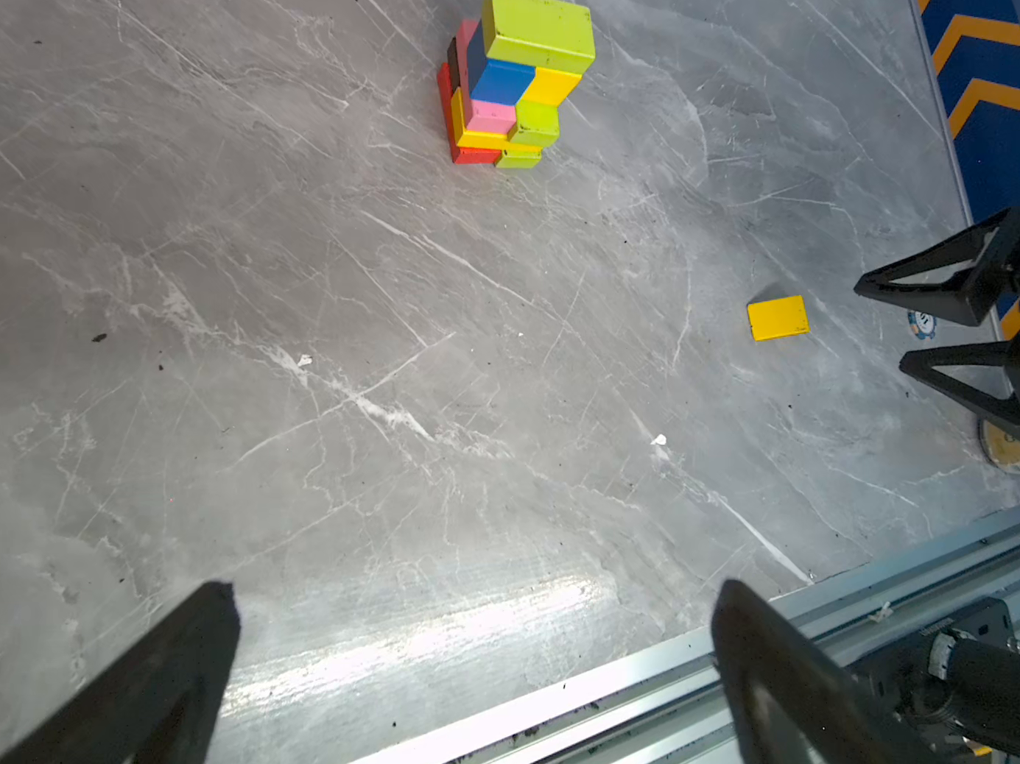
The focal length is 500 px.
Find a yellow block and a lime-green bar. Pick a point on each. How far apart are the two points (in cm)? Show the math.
Yellow block: pixel (775, 319), depth ≈ 39.9 cm
Lime-green bar: pixel (534, 30), depth ≈ 26.0 cm
Offset in the image plane ≈ 25.3 cm
Depth offset = 39.9 - 26.0 = 13.9 cm
Total distance = √(offset in the image plane² + depth offset²) = √(25.3² + 13.9²) = 28.9 cm
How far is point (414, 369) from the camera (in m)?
0.301
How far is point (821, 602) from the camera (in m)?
0.388
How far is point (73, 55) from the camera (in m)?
0.263
